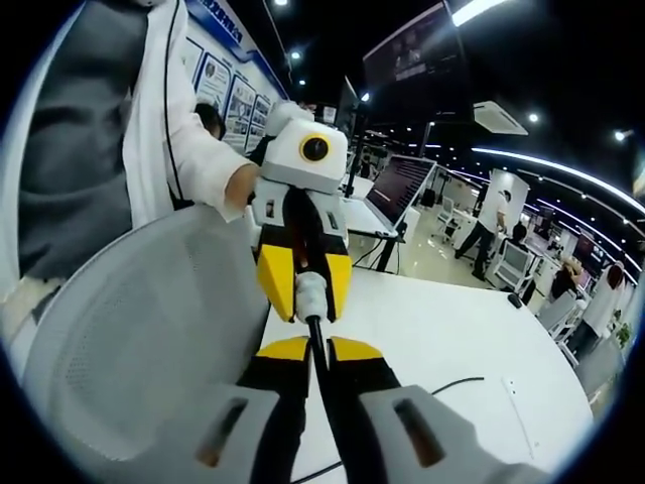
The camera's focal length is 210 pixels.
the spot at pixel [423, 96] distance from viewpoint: 44.4 cm
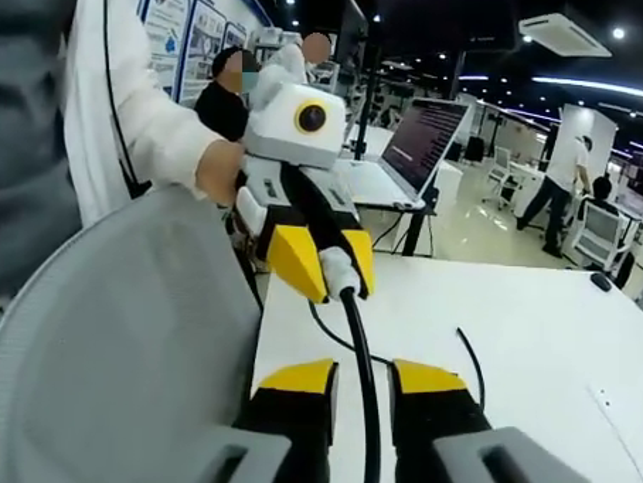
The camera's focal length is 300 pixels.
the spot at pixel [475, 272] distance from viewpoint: 68.3 cm
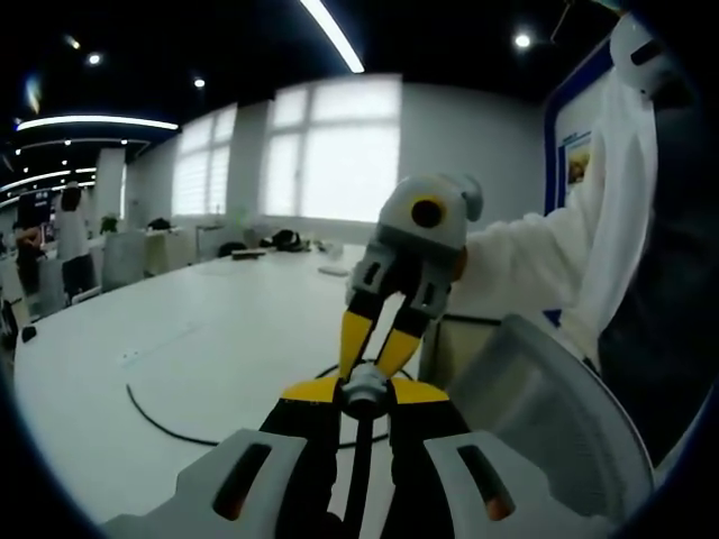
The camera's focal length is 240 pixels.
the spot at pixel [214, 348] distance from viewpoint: 45.6 cm
